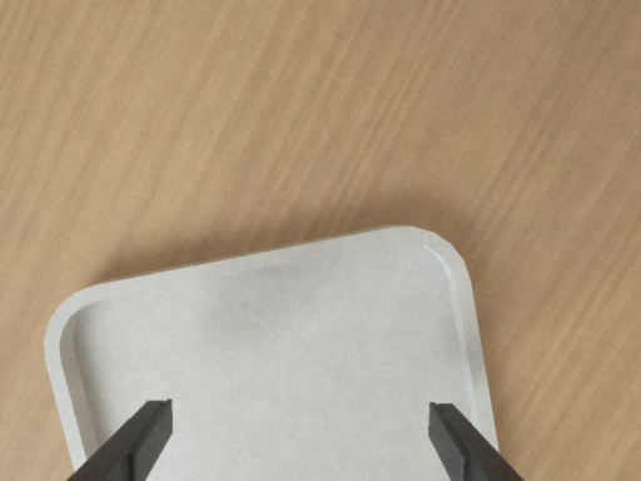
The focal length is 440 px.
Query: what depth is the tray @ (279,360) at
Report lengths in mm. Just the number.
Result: 153
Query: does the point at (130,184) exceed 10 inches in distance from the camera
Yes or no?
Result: no
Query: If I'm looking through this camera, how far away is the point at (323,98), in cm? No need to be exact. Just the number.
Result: 15
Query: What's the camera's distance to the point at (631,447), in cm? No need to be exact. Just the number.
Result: 16
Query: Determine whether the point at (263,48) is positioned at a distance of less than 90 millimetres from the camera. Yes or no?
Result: no
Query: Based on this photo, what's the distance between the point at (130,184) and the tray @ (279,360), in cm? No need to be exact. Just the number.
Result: 8
